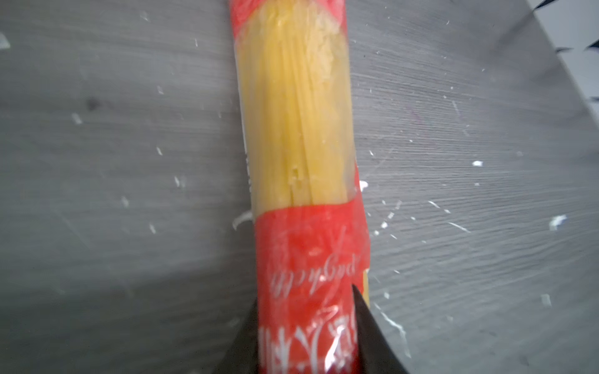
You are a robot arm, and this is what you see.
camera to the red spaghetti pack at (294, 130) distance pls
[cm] 7.7
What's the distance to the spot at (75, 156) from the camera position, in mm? 83
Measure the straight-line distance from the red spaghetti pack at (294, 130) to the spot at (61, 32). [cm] 11.6
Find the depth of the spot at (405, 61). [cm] 18.1
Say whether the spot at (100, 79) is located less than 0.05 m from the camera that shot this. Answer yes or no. No
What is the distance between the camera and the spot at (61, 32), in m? 0.094
